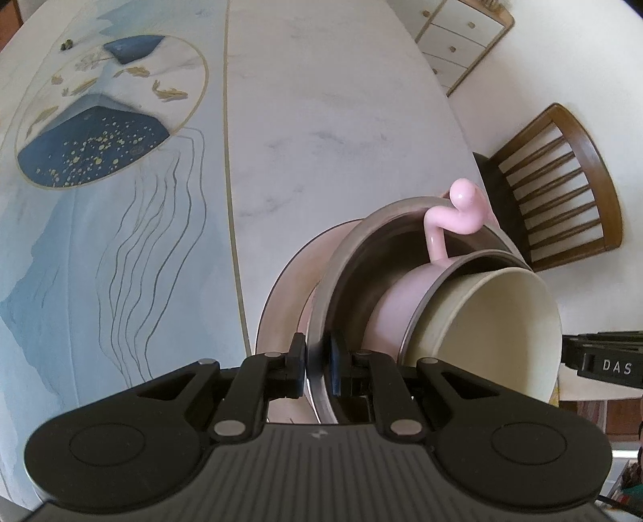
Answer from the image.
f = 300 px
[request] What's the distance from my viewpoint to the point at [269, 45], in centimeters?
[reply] Around 30.9 cm
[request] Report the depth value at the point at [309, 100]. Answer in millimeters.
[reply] Around 295 mm
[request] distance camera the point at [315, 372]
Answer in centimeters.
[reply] Around 13.0 cm
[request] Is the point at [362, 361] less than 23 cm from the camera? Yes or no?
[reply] Yes
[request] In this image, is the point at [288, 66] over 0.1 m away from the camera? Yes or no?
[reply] Yes
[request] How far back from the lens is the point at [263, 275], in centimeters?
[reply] Around 23.3 cm
